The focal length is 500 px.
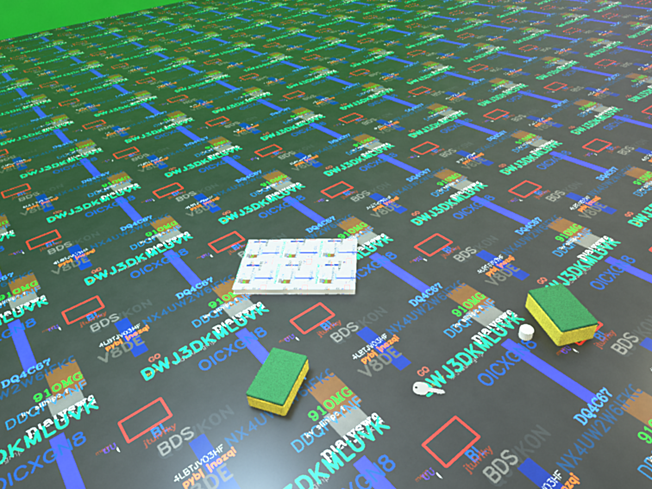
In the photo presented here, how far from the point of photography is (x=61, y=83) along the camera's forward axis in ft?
6.70

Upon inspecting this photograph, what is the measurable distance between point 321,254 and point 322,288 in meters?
0.10

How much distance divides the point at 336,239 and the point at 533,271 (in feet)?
1.22

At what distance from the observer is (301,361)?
744 millimetres

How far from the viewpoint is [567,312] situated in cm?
77.6

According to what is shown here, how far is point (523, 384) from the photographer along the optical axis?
2.364 ft

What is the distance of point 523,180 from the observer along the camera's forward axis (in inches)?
45.88

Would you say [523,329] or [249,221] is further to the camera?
[249,221]

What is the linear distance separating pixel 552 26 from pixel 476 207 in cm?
152.0

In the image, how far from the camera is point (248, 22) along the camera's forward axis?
265.3cm

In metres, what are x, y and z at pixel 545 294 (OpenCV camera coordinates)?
(0.353, 0.081, 0.811)

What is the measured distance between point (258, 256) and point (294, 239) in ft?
0.32

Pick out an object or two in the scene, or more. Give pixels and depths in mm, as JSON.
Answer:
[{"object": "cap", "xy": [525, 332], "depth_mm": 778}, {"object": "sponge", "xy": [278, 381], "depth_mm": 718}, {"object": "key", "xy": [425, 389], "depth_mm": 721}]

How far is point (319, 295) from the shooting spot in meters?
0.90

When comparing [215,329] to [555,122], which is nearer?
[215,329]

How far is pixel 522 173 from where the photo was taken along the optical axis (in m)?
1.19

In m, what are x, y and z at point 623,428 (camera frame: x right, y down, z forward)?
(0.385, 0.238, 0.657)

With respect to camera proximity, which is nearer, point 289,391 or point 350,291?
point 289,391
